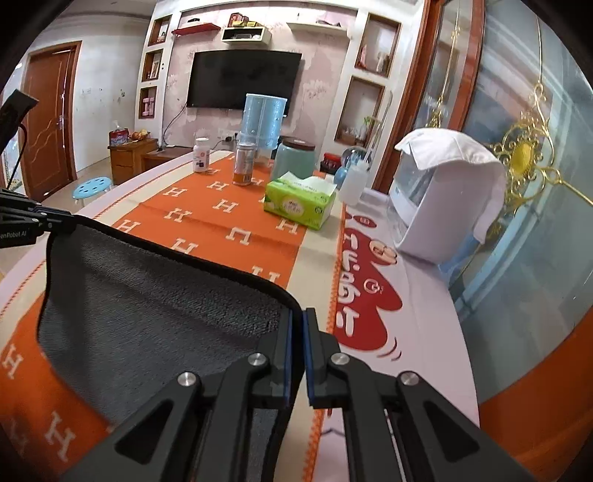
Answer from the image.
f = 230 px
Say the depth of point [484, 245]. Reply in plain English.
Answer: It's 0.370 m away.
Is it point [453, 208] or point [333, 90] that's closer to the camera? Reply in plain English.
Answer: Point [453, 208] is closer.
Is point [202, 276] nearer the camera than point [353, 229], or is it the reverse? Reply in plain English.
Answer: Point [202, 276].
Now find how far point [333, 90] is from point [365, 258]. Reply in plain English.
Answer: The distance is about 1.835 m.
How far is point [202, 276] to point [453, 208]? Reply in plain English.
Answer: About 0.455 m.
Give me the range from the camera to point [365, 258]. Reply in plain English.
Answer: Point [365, 258] sits about 0.437 m away.
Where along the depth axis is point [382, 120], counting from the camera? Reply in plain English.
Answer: About 1.522 m from the camera.
